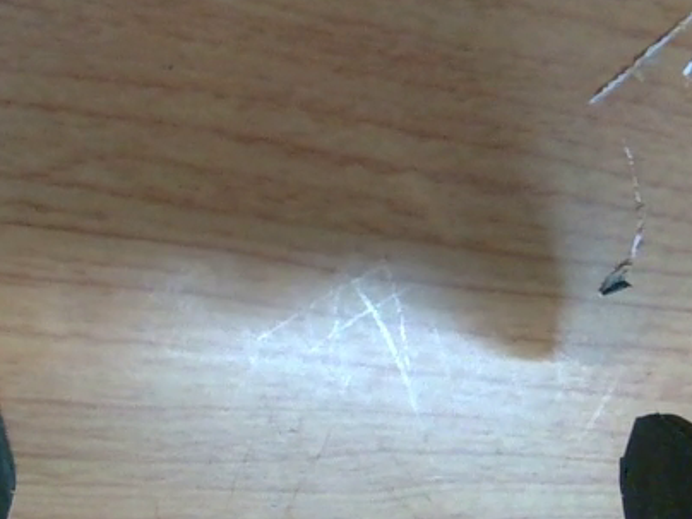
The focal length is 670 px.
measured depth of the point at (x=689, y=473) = 83 mm.
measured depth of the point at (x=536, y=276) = 101 mm.
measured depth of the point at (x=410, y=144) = 87 mm.
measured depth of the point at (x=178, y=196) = 84 mm.
